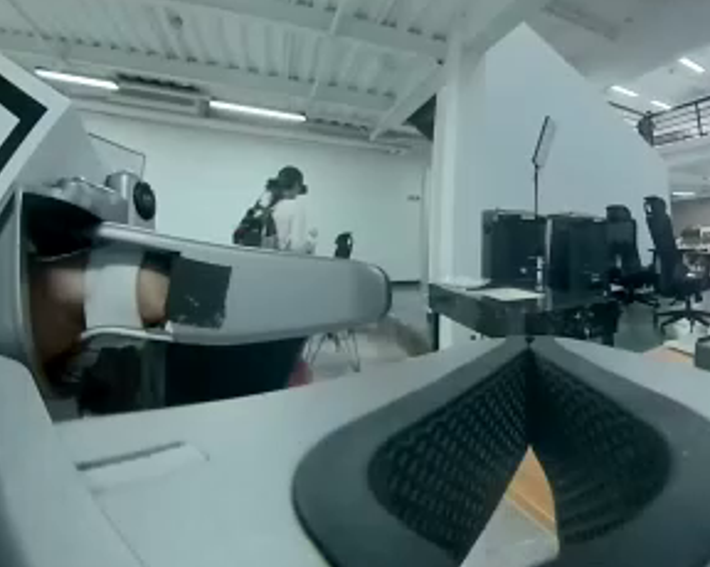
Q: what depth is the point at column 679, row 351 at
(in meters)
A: It's roughly 0.87 m from the lens.
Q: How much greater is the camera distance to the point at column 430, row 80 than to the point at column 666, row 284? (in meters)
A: Just about 0.87 m.
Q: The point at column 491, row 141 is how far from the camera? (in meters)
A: I'd estimate 2.80 m.
